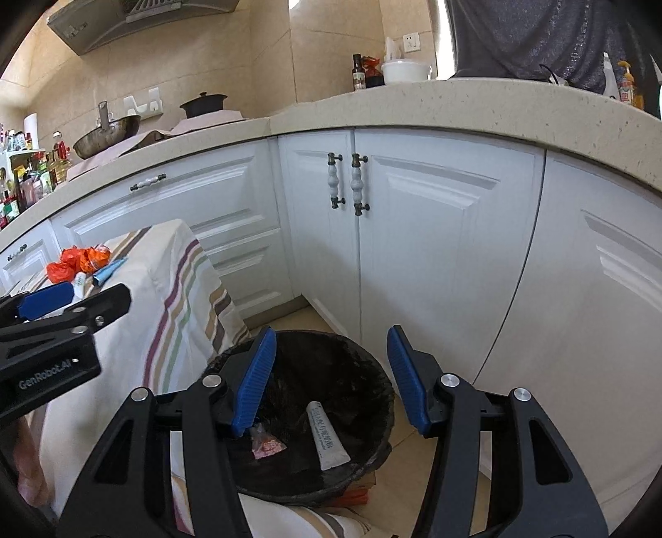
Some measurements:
The spot at pixel (196, 201) is how far from the camera? A rough figure will do. -> 0.68 m
The spot at pixel (499, 409) is how far from the camera? A rough figure will do. -> 0.06 m
The spot at pixel (337, 200) is how far from the camera? A rough figure will do. -> 0.52 m
The spot at pixel (487, 318) is how far from the camera? A rough figure will do. -> 0.31 m
The spot at pixel (204, 396) is how far from the camera? A rough figure will do. -> 0.07 m
